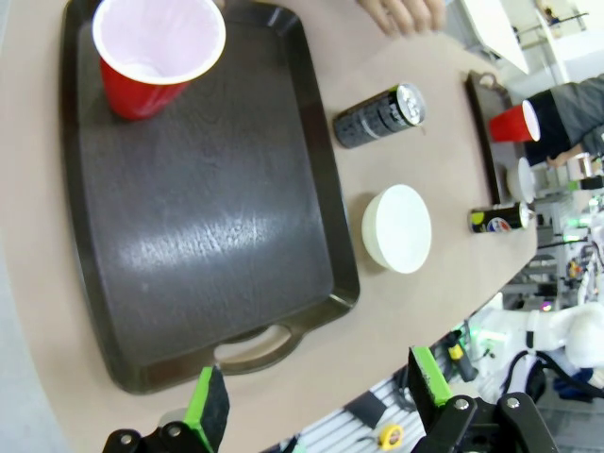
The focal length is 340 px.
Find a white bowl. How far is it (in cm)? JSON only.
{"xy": [398, 229], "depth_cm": 42.9}
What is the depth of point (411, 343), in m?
0.46
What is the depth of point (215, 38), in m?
0.21
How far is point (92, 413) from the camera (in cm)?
24.6
